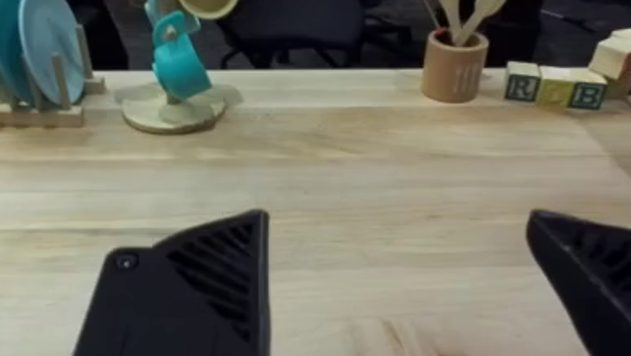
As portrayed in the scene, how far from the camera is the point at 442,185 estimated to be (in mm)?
505

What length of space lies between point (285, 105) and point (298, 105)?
0.044ft

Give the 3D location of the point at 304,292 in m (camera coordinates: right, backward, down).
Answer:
(-0.007, -0.398, 0.077)

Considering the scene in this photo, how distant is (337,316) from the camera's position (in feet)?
1.26

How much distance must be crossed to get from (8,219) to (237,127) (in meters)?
0.22

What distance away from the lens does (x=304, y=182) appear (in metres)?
0.50

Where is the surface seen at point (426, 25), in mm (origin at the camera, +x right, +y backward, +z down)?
(590, -3204, -820)

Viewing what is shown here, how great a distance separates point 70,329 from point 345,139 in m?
0.30

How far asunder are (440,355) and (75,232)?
27.6 centimetres

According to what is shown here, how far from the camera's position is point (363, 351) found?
0.36m

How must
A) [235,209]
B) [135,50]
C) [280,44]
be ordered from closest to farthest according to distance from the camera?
1. [235,209]
2. [280,44]
3. [135,50]

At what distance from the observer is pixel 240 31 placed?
1.92 m

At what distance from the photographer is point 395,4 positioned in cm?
346.7

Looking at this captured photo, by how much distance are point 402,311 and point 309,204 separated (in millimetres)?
123

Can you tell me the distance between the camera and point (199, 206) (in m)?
0.47

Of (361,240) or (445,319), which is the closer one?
(445,319)

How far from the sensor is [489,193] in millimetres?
498

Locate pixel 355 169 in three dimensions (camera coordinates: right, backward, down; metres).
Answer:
(0.034, -0.517, -0.008)

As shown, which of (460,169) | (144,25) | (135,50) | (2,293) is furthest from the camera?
(144,25)

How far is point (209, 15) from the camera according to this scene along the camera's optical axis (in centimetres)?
52.0

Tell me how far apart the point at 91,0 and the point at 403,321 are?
121.5 centimetres

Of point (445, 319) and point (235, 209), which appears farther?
point (235, 209)
